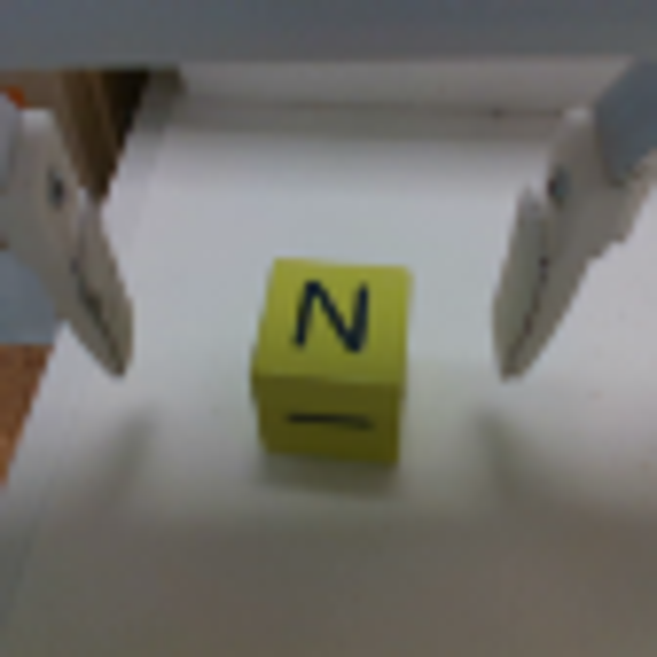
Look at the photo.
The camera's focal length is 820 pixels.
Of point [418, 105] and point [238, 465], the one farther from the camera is point [418, 105].
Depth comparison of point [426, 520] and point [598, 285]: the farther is point [598, 285].
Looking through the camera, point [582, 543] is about 0.185 meters away.
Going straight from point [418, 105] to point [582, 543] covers 0.157 meters.
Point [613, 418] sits 0.205 meters from the camera.
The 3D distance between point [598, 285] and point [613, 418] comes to 0.044 meters.
